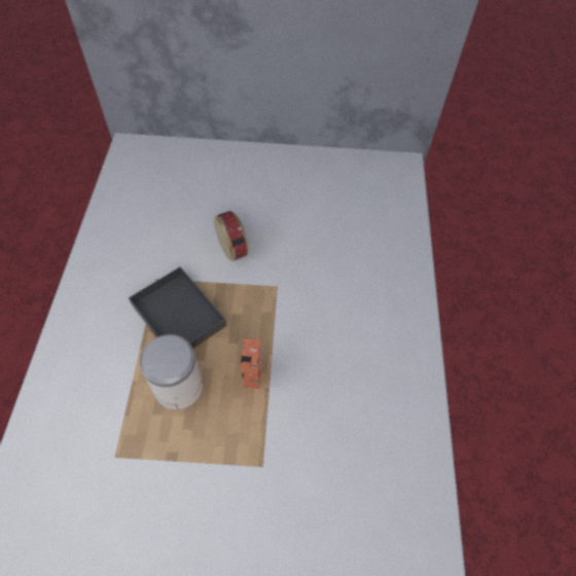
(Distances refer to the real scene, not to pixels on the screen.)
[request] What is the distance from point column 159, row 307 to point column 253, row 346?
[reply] 22 centimetres
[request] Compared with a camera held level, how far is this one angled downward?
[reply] 57 deg
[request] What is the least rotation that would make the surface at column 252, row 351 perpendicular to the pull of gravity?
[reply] 0 deg
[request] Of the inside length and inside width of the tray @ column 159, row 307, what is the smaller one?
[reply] 10 centimetres
